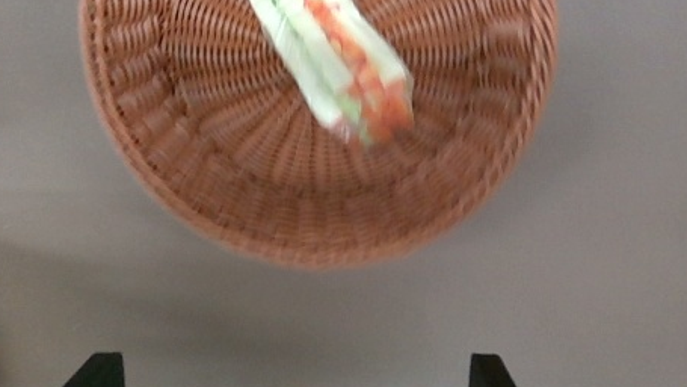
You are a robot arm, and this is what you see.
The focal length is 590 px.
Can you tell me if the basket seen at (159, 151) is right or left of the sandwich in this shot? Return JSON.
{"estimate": "left"}
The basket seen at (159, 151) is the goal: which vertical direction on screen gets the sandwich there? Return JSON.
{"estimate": "down"}
